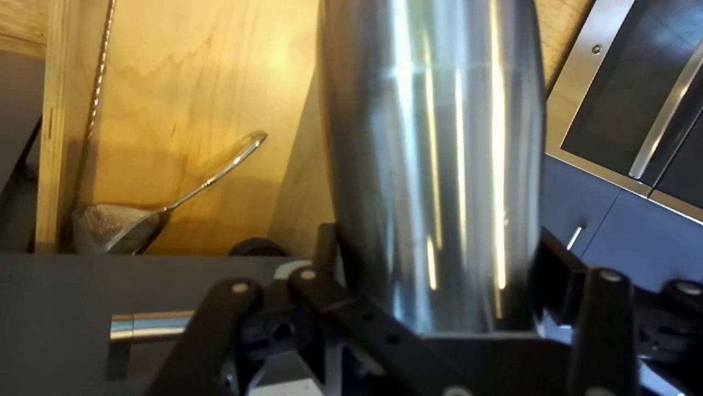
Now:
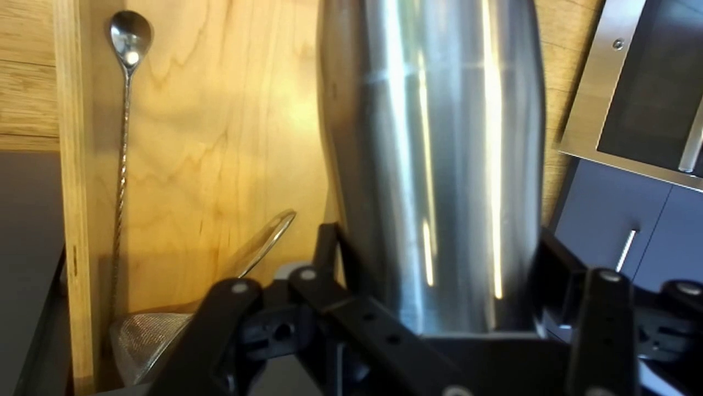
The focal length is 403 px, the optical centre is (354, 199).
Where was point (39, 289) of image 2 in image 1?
[4, 164]
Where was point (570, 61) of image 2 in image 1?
[551, 59]
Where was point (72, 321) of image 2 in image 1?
[39, 184]
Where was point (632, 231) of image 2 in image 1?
[579, 227]
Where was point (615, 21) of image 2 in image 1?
[598, 27]
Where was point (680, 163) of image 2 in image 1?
[631, 169]
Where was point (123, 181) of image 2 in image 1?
[102, 68]
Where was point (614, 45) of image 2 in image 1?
[593, 50]
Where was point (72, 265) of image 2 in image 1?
[47, 128]
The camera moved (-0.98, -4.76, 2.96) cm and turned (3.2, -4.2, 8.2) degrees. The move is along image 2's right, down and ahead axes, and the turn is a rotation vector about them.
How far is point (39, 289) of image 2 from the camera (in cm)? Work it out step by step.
Match in image 1: (4, 164)
Lens distortion: small
With the camera's turn undone = (4, 164) rotated by (-3.2, 4.2, -8.2) degrees = (53, 233)
Parallax in y = 233 − 289 = -56 px
Pixels from centre = 233 − 199 = 34 px
Depth = (focal length × move down − pixels from centre × move ahead) ÷ parallax = (403 × (-4.76) − 34 × 2.96) ÷ (-56) = (-1918.28 − 100.64) ÷ (-56) = -2018.92 ÷ (-56) = 36.1 cm
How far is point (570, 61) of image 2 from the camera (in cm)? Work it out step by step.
Match in image 1: (551, 59)
Lens distortion: small
With the camera's turn undone = (551, 59) rotated by (-3.2, 4.2, -8.2) degrees = (563, 50)
Parallax in y = 50 − 61 = -11 px
Pixels from centre = 50 − 199 = -149 px
Depth = (focal length × move down − pixels from centre × move ahead) ÷ parallax = (403 × (-4.76) − (-149) × 2.96) ÷ (-11) = (-1918.28 − (-441.04)) ÷ (-11) = -1477.24 ÷ (-11) = 134.3 cm
